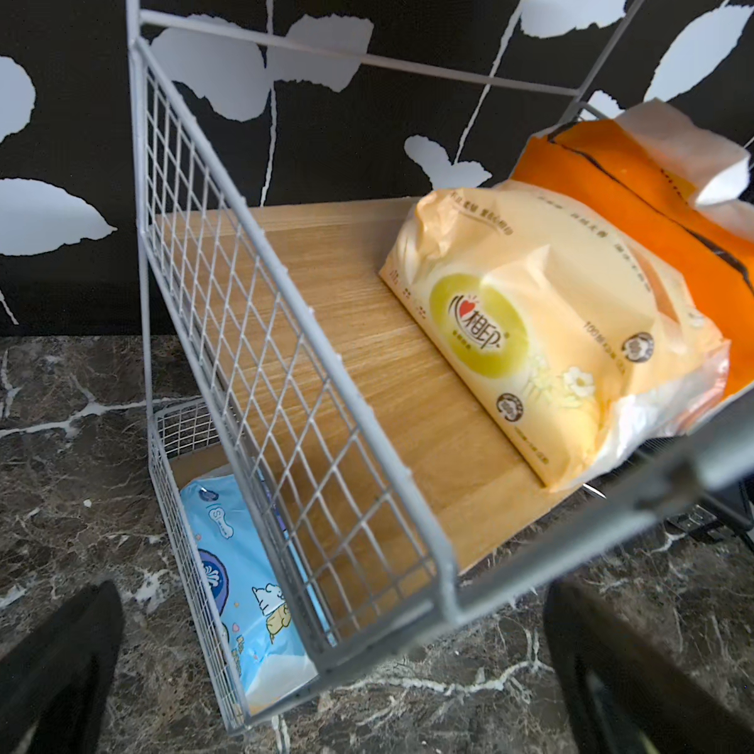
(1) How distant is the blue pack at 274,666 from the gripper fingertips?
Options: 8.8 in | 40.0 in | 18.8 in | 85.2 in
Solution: 8.8 in
